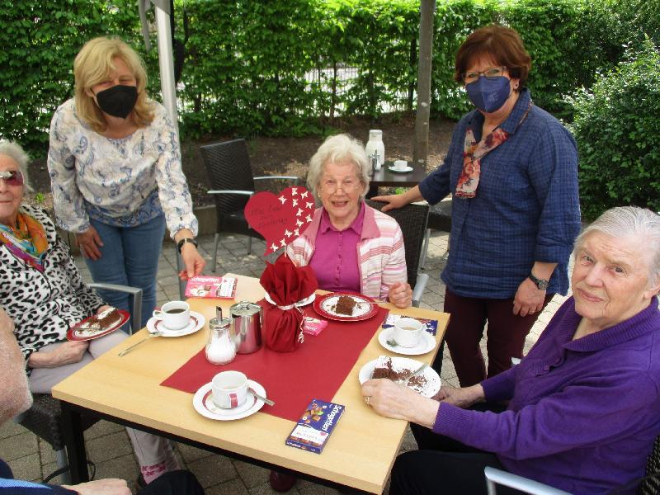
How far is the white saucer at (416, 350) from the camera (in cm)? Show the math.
Edges: (377, 339), (435, 345)
True span ≈ 22.2 cm
Span in the image = √((435 - 377)² + (345 - 339)²) = 58 px
Focal length ≈ 550 px
Depth = focal length · true span / span in the image = 550 · 22.2 / 58 = 210.5 cm
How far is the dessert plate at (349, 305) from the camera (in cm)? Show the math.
Edges: (313, 307), (378, 307)
True span ≈ 28.5 cm
Span in the image = 378 - 313 = 65 px
Depth = focal length · true span / span in the image = 550 · 28.5 / 65 = 241.2 cm
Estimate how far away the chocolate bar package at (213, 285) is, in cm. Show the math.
Edges: (185, 286), (236, 287)
True span ≈ 23.4 cm
Span in the image = √((236 - 185)² + (287 - 286)²) = 51 px
Depth = focal length · true span / span in the image = 550 · 23.4 / 51 = 252.4 cm
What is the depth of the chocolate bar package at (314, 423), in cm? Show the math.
Edges: (328, 402), (302, 449)
True span ≈ 16.0 cm
Span in the image = √((328 - 302)² + (449 - 402)²) = 54 px
Depth = focal length · true span / span in the image = 550 · 16.0 / 54 = 163.0 cm
